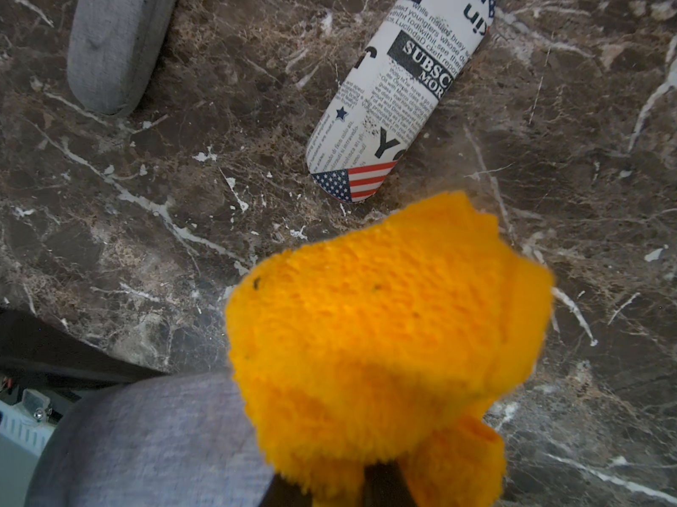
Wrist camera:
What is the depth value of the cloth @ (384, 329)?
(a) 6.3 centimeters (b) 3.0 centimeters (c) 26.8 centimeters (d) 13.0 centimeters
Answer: (a)
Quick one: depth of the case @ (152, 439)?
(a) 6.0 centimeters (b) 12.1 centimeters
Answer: (b)
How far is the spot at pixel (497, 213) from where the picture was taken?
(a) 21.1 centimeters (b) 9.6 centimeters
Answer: (a)
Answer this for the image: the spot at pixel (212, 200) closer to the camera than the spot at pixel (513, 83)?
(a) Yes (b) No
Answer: (b)
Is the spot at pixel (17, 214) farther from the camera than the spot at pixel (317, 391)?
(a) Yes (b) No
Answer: (a)
